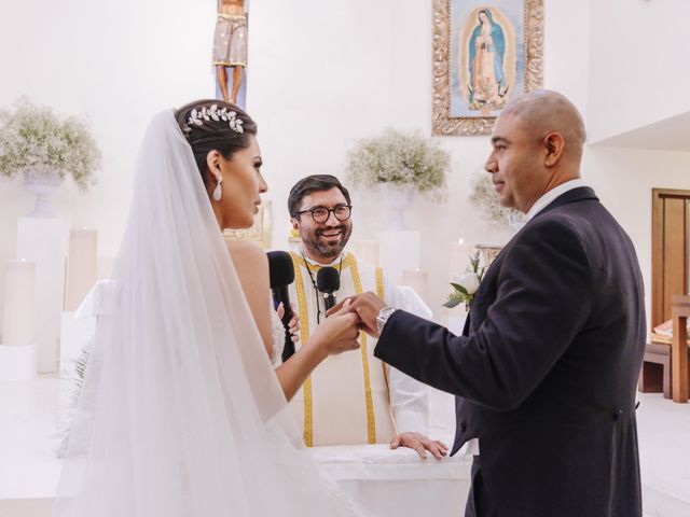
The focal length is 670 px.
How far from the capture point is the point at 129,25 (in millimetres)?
7910

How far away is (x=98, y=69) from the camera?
25.6ft

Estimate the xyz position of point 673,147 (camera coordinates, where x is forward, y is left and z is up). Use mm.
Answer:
(8250, -4057, 1379)

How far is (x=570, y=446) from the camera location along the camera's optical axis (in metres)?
1.61

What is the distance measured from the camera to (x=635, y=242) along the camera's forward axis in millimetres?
8375

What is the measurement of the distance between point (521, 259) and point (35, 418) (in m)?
4.43

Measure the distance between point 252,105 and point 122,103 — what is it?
1528 millimetres

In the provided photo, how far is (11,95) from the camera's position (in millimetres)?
7570

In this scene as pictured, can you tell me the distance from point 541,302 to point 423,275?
5.58 metres

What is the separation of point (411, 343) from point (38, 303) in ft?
20.7

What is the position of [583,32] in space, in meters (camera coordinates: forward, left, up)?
(8.45, -3.02, 2.86)

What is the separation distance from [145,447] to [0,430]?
3.62 m

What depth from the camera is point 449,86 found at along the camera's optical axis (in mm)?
8383

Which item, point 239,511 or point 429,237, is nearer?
point 239,511

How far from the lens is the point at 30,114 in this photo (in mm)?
6750

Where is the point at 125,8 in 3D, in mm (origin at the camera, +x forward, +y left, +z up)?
(7914, 2601, 2972)

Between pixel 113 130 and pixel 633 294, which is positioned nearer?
pixel 633 294

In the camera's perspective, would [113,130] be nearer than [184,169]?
No

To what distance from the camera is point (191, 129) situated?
5.82 ft

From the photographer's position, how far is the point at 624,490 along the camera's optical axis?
1.71 meters

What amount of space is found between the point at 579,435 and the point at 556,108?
85 cm

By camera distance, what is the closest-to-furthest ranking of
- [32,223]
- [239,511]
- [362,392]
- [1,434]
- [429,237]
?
[239,511] < [362,392] < [1,434] < [32,223] < [429,237]

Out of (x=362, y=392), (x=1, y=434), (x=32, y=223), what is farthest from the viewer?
(x=32, y=223)
